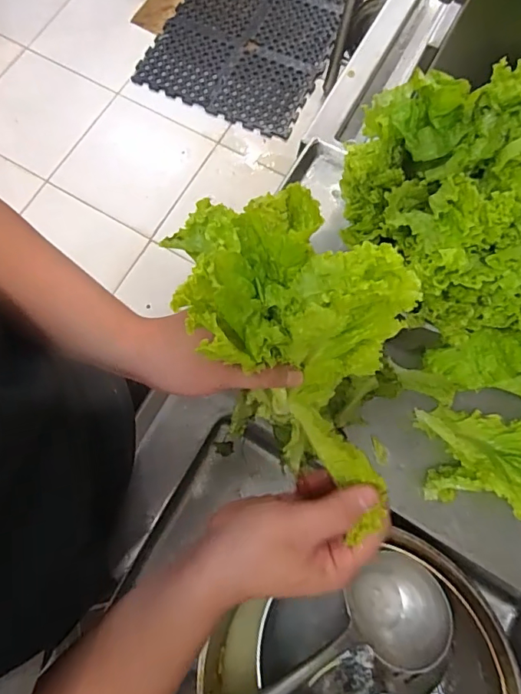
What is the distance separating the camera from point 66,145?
1.441 m

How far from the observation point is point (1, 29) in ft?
4.746

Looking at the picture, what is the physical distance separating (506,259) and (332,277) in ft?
0.473

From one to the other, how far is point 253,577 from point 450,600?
47.4 cm

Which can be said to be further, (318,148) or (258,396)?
(318,148)

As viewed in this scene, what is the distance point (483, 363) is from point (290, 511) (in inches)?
7.58

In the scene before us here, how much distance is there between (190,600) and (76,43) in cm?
179.9

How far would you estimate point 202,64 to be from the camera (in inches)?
59.14

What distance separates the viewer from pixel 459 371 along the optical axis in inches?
15.77

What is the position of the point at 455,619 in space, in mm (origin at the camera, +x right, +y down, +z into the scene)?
(236, 328, 694)

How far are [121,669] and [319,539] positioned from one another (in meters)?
0.149

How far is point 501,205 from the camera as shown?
1.079ft

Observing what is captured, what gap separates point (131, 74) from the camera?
1.480 m

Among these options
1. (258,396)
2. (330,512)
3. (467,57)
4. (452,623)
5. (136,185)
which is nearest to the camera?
(330,512)

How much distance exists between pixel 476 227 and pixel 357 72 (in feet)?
1.459

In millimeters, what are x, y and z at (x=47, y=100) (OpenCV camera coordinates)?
(-731, -850, 1446)

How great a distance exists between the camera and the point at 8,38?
1442 mm

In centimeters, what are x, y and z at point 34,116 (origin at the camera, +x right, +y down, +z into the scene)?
(-77.1, -79.1, 144.2)

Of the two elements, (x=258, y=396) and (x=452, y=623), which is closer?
(x=258, y=396)

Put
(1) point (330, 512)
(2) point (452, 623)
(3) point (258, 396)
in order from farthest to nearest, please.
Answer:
(2) point (452, 623), (3) point (258, 396), (1) point (330, 512)

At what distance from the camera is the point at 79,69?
1.479m

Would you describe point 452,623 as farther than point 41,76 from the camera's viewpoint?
No

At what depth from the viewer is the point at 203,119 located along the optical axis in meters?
1.479
